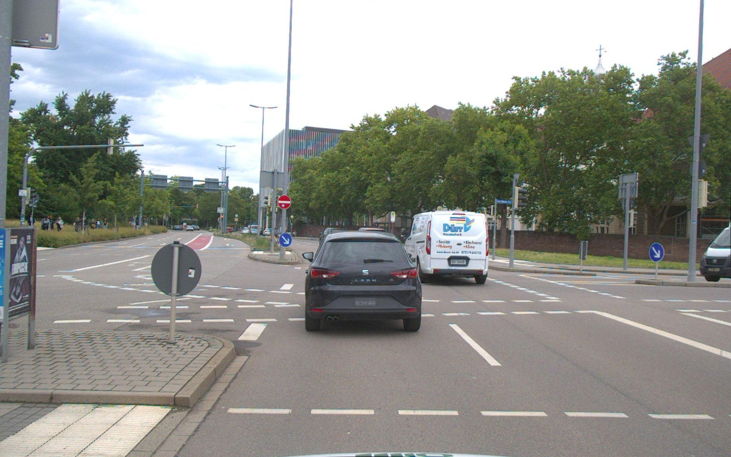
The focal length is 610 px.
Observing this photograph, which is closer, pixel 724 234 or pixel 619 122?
pixel 724 234

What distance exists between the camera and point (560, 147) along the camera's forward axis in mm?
62560

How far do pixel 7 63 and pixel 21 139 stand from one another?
48953 mm

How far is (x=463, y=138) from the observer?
2901 inches

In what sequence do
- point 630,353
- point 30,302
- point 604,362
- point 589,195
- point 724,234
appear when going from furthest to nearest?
point 589,195, point 724,234, point 630,353, point 604,362, point 30,302

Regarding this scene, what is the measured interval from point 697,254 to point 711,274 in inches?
171

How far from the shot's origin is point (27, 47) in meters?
5.99

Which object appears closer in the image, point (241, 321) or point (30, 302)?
point (30, 302)

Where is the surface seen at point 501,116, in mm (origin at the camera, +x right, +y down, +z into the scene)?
(14206, -11247, 67022)

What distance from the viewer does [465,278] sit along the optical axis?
16308 millimetres

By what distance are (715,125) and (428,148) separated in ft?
102

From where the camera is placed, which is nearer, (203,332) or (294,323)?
(203,332)

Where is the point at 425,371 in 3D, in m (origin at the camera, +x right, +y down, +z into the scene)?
(0.60, 1.54, 6.77)

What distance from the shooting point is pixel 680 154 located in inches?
2264

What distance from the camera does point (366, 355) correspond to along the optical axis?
7740 mm

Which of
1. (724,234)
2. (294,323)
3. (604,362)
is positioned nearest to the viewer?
(604,362)

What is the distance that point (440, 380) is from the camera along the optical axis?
655 cm

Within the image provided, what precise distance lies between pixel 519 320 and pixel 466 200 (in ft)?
197

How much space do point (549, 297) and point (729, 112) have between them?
51.9 meters

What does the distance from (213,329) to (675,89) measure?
2283 inches

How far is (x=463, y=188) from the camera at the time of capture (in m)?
72.0

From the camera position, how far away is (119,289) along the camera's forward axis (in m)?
14.9

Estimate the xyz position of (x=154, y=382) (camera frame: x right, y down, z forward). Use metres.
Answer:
(-2.00, 1.39, 5.67)
